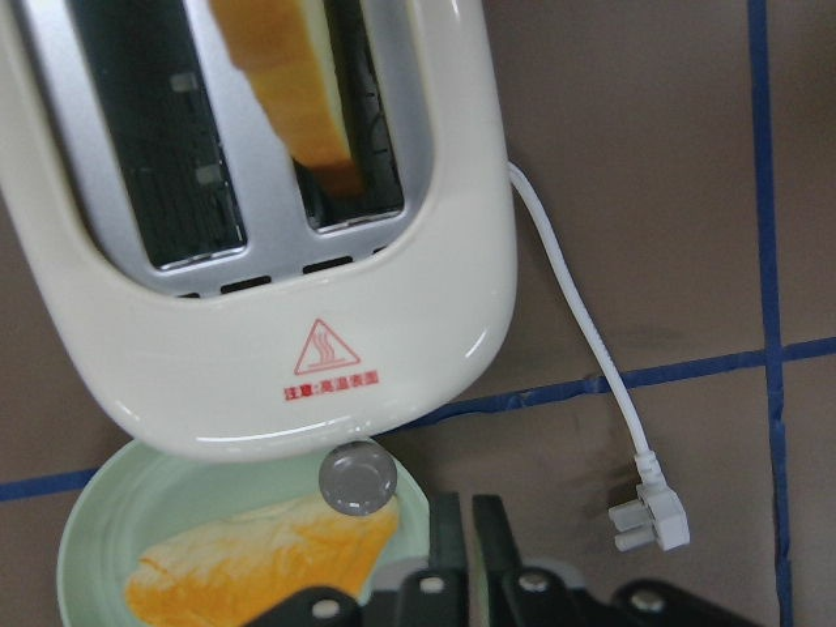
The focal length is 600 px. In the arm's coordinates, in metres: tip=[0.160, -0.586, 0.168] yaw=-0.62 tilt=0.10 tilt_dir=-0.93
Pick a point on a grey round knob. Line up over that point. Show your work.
Grey round knob: pixel (357, 477)
Going straight down, the gripper lands at: (414, 385)
Error right in the image ≈ -0.029 m
Error up in the image ≈ 0.005 m (measured parallel to the ground, though from here the point appears below the landing spot)
Image right, in the arm's axes = (cos(yaw), sin(yaw)) = (cos(-0.62), sin(-0.62)) = (0.814, -0.581)
Image up, in the arm's axes = (-sin(yaw), cos(yaw)) = (0.581, 0.814)
Move = error right × image right + error up × image up = -0.029 × (0.814, -0.581) + 0.005 × (0.581, 0.814) = (-0.021, 0.021) m
Target = tip + move = (0.160, -0.586) + (-0.021, 0.021) = (0.139, -0.565) m
Length of the move = √((-0.021)² + 0.021²) = 0.030 m
Lined up before the move (within 0.02 m)? 0.030 ≥ 0.02, so no
